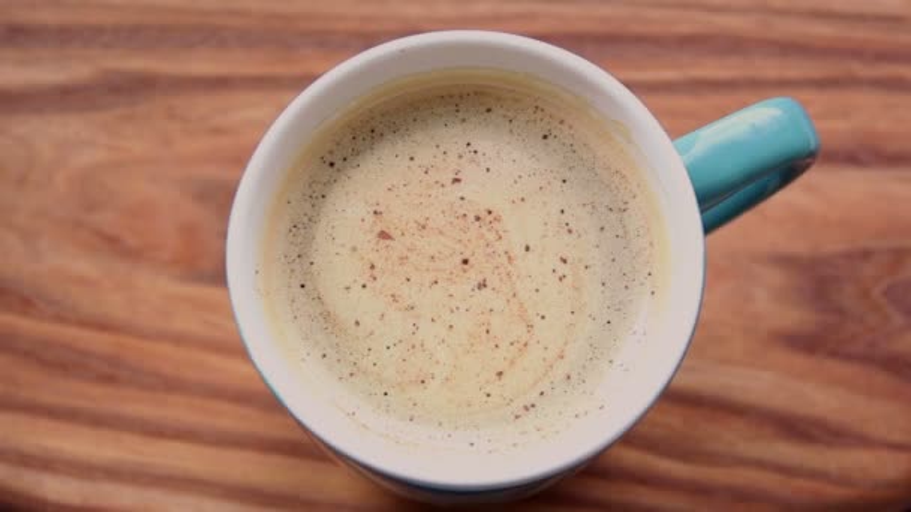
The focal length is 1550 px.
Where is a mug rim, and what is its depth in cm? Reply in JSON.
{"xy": [396, 48], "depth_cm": 28.8}
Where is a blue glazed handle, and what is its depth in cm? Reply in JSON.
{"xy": [748, 157], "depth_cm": 28.1}
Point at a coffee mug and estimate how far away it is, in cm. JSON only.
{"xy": [685, 211], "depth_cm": 27.8}
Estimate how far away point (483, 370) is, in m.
0.28
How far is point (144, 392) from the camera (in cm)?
32.6
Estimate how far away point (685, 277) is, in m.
0.28
